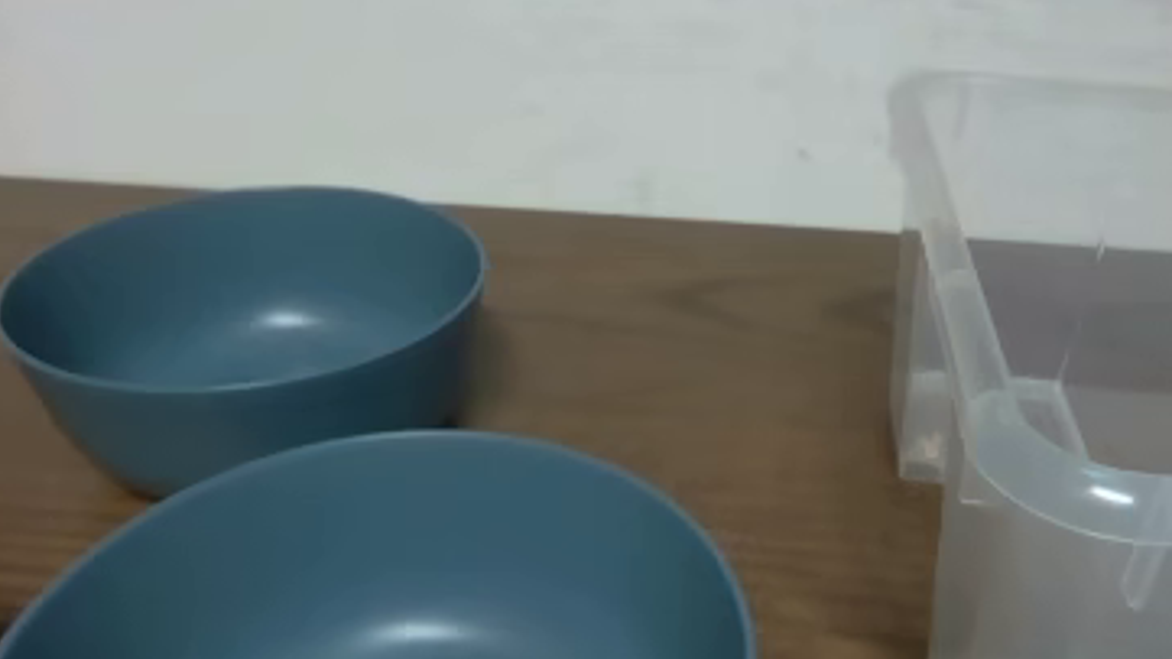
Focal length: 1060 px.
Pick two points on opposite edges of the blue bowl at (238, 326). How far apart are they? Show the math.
True size: about 15.8 cm
Edge pixels: (32, 383), (485, 266)
Apparent size = sqrt((485 - 32)^2 + (383 - 266)^2) = 468 px
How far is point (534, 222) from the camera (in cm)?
60.3
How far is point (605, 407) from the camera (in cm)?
44.7
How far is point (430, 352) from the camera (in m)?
0.368
